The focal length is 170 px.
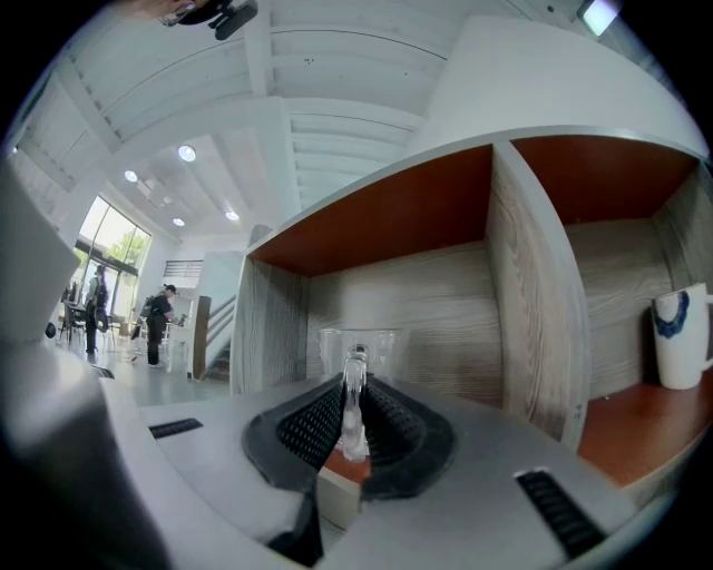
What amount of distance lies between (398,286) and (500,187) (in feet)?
0.532

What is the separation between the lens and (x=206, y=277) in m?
2.296

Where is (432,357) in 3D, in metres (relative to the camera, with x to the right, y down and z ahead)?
(0.092, 0.082, 0.185)

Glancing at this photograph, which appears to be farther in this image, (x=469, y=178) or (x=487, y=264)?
(x=487, y=264)

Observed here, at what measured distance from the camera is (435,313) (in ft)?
0.636

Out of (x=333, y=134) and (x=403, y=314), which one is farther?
(x=333, y=134)

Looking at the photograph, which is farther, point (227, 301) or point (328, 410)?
point (227, 301)

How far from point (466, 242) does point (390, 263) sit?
0.105 metres

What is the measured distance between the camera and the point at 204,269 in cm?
224.5

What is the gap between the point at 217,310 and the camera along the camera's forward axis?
2.557 m

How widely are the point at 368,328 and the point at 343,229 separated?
5.45 inches

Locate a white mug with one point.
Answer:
(680, 335)

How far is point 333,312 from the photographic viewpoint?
27.6cm

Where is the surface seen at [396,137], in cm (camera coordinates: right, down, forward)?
(38.7, -151.1, 130.4)

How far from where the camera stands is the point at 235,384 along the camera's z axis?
0.590 feet

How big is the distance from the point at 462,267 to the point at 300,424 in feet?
0.705

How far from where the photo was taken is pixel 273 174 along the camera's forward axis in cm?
146.5

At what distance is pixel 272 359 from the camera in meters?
0.234

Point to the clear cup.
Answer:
(357,347)
